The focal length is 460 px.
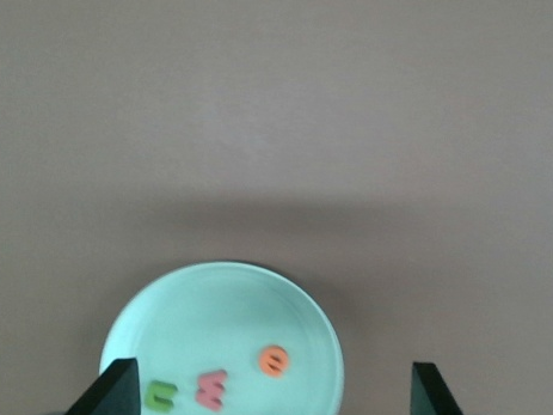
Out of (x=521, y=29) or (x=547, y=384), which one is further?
(x=547, y=384)

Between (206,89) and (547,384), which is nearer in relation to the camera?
(206,89)

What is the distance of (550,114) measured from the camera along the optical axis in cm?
39.2

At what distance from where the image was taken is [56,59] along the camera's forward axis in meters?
0.386

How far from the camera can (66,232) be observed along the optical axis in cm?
40.0

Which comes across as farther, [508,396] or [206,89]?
[508,396]

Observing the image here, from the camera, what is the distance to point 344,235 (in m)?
0.401

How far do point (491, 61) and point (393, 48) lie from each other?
3.46 inches

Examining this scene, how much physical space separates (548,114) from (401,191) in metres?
0.150

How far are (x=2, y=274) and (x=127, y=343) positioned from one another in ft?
0.395

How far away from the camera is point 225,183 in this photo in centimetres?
39.7

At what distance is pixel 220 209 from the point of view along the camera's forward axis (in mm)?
399

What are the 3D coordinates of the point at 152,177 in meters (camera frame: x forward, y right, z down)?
(0.396, -0.104, -0.025)

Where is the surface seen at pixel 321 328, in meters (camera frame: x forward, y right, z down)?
(0.389, 0.039, 0.102)

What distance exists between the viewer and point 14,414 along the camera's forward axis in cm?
41.5

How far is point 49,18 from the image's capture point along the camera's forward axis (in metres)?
0.383

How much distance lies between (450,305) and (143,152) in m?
0.300

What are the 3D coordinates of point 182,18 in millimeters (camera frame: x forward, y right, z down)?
(383, -77, -155)

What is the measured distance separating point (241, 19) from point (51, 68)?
0.160 metres

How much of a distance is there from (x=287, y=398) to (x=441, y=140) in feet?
0.865

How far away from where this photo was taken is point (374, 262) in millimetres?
404
